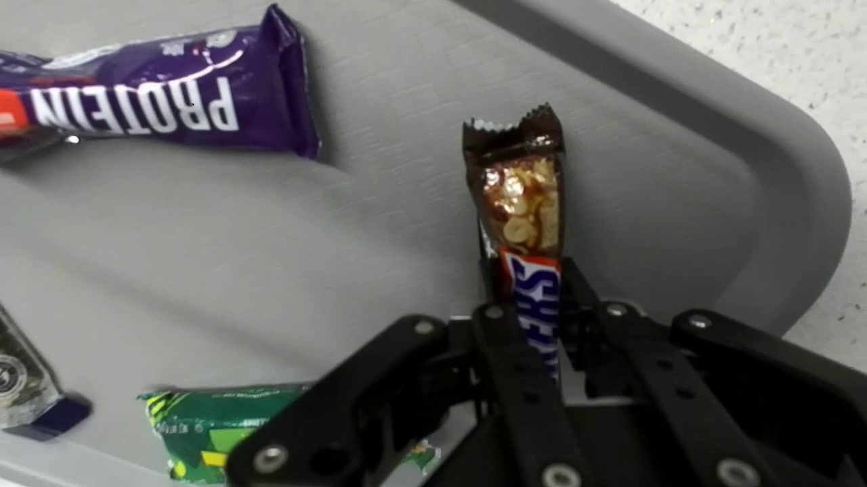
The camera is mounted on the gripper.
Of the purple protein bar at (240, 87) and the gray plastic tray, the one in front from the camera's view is the purple protein bar.
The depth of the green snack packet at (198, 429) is 212 millimetres.
